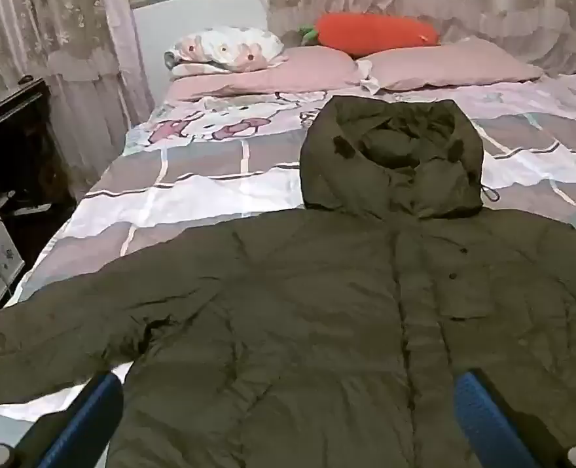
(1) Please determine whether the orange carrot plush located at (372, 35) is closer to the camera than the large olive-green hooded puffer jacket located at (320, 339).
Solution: no
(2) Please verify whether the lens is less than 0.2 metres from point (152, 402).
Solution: no
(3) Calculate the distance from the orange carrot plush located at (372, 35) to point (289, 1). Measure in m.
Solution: 0.36 metres
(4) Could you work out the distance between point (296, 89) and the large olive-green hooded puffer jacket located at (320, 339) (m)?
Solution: 1.03 metres
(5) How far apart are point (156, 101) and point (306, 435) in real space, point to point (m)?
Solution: 1.71 metres
